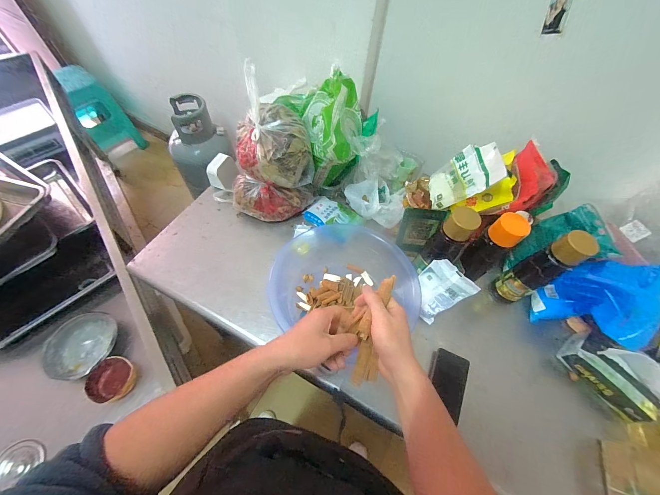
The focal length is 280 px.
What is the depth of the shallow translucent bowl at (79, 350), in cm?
74.3
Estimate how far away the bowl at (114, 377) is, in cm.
67.8
